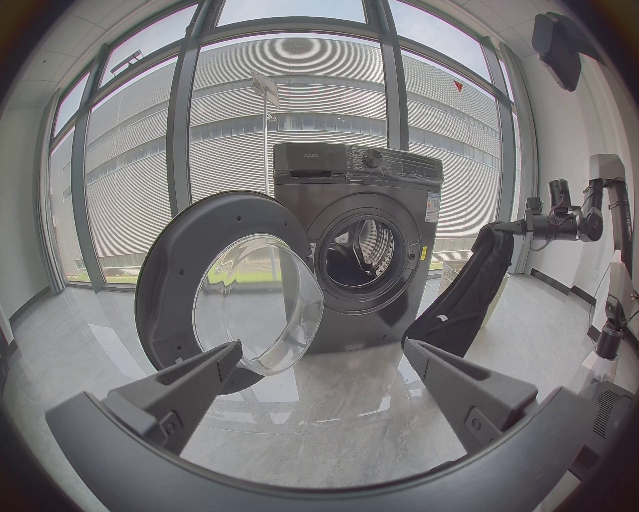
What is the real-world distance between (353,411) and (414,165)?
2.868ft

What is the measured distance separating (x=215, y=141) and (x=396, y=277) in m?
1.346

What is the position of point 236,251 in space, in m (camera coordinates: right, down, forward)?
(-0.144, -0.008, 0.286)

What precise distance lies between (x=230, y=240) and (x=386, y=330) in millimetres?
734

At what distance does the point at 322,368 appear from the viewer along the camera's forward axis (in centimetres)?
66.6

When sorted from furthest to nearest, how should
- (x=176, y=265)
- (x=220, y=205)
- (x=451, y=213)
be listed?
(x=451, y=213) → (x=220, y=205) → (x=176, y=265)

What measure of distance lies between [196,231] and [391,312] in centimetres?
72.9

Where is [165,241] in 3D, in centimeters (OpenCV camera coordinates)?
(-21.1, -1.9, 18.9)

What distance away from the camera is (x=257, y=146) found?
3.215 ft

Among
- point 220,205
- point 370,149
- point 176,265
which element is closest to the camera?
point 176,265

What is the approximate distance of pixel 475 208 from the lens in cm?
129.7

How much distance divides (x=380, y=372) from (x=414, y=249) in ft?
1.736

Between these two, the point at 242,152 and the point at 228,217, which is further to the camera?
the point at 242,152

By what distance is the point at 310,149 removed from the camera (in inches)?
17.76

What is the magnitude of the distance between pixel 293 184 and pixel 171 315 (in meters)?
0.432

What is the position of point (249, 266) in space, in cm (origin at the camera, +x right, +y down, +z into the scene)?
(-12.8, 2.0, 30.7)

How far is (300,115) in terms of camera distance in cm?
93.2

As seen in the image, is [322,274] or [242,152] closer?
[322,274]

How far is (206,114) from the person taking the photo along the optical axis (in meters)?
0.846

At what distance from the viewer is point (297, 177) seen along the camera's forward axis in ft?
1.551

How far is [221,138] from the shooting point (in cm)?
92.6

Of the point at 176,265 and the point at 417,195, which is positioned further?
the point at 417,195

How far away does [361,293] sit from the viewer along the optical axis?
25.64 inches
